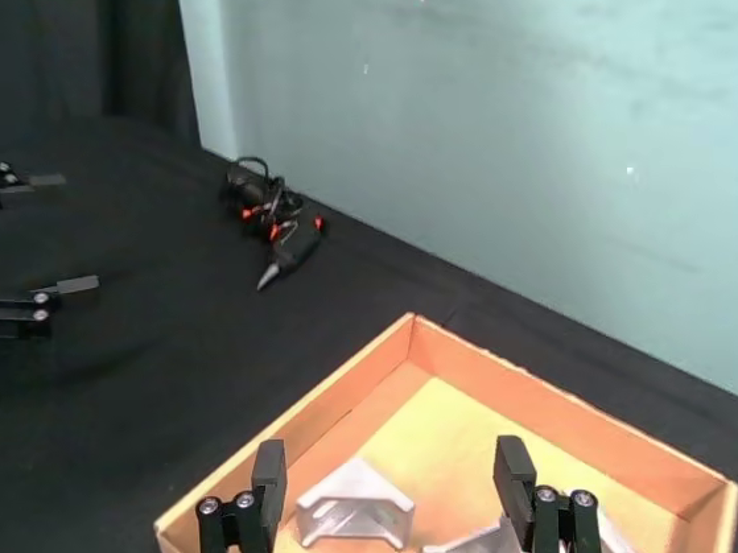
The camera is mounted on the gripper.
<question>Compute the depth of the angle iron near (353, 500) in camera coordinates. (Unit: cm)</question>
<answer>Approximately 24.4 cm.</answer>
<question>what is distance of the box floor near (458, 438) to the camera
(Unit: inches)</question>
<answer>It's about 12.6 in away.</answer>
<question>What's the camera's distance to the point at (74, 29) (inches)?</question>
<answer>It's roughly 28.0 in from the lens.</answer>
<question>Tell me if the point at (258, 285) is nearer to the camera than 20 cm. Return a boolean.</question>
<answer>false</answer>
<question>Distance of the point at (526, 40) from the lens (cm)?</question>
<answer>About 62.8 cm.</answer>
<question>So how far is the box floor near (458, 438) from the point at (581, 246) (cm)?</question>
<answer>Around 45.6 cm.</answer>
